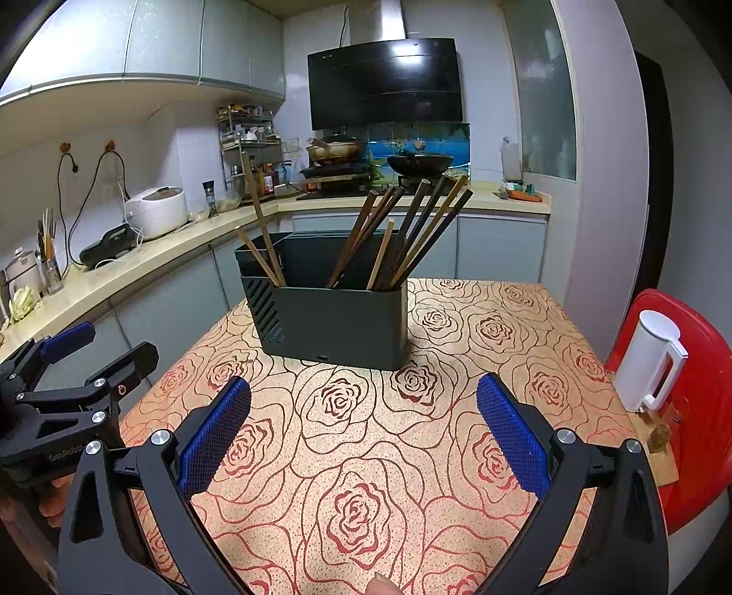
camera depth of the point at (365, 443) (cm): 25.9
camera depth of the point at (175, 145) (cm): 96.6
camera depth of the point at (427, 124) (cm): 134.7
